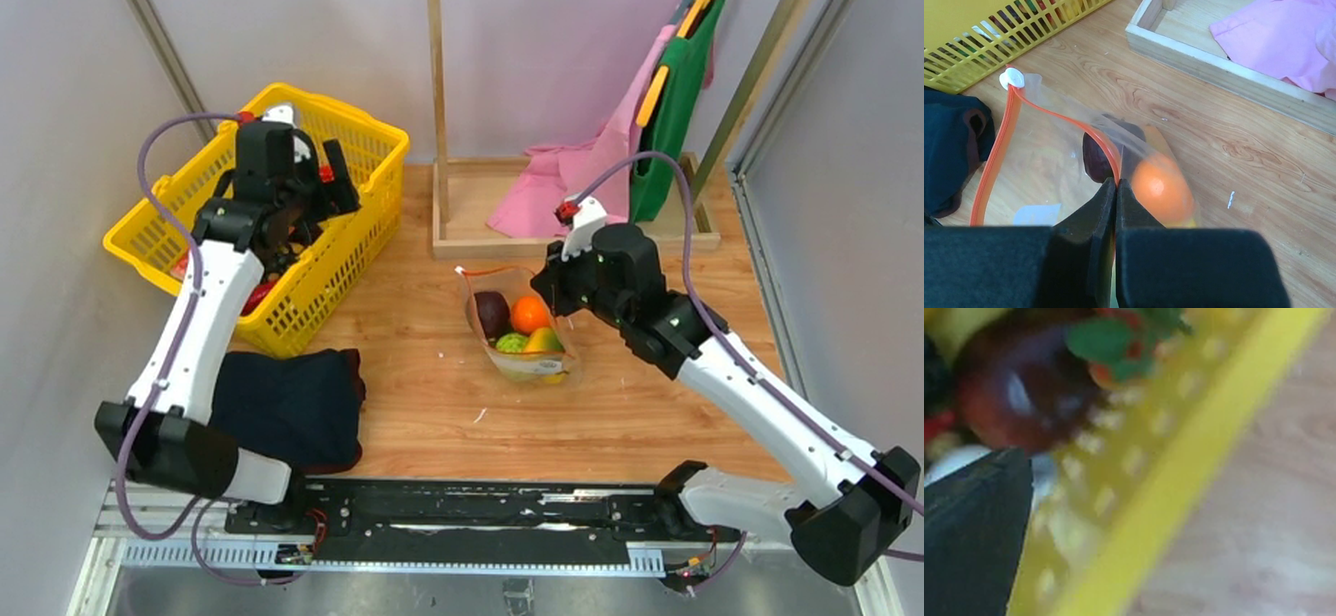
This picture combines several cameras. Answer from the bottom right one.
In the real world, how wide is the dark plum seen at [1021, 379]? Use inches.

Approximately 2.5 inches

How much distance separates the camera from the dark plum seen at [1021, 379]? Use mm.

Approximately 345 millimetres

